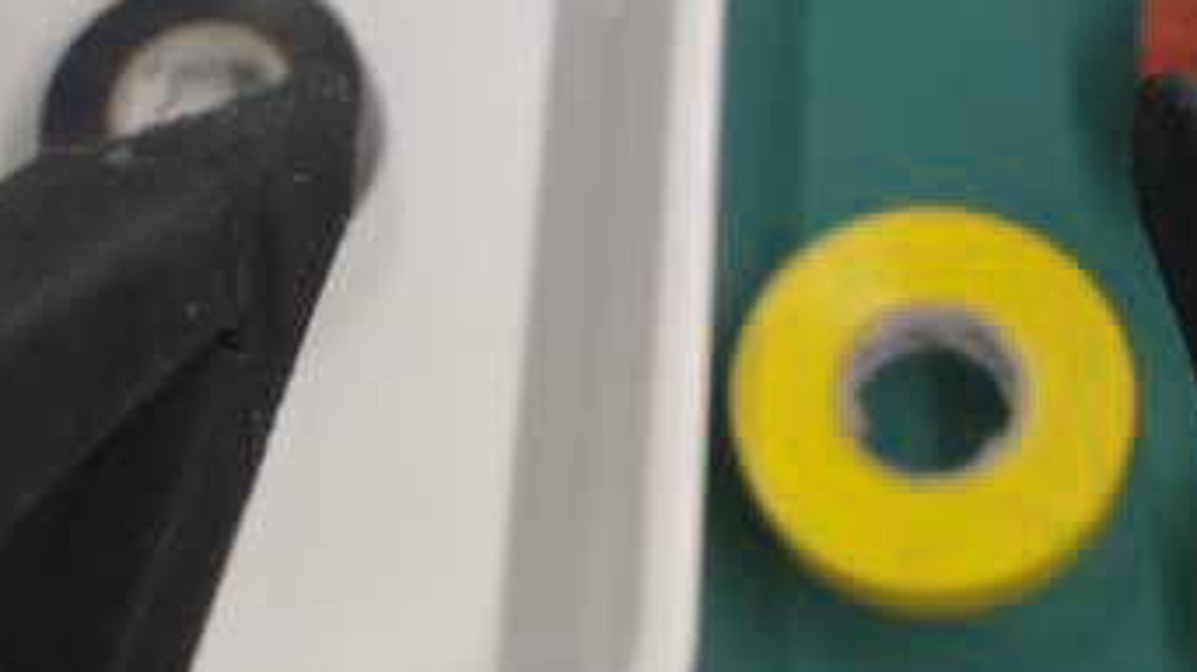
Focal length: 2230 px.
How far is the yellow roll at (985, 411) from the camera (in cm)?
40.6
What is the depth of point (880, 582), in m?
0.40
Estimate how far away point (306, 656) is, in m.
0.42
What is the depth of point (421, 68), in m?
0.47
